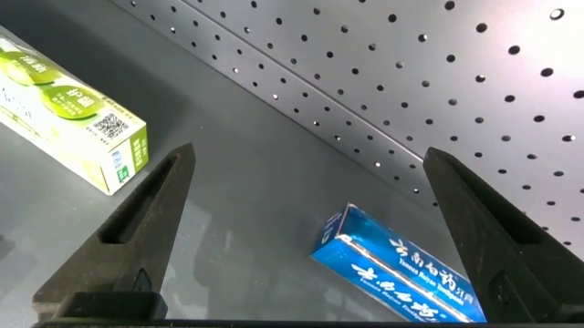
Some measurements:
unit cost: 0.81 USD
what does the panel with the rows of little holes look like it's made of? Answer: It looks like perforated metal sheet.
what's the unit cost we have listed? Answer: The listed unit cost is 0.81 USD.
What's the camera depth reading for the point at <336, 174>? (Unit: cm) Just the number. Answer: 29.8
Quick one: depth of the scan code at <108, 128>? (Unit: cm) Just the number. Answer: 18.2
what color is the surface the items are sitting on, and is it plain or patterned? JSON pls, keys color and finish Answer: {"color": "grey", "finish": "plain"}
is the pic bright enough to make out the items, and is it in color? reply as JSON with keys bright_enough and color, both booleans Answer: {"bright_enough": true, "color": true}
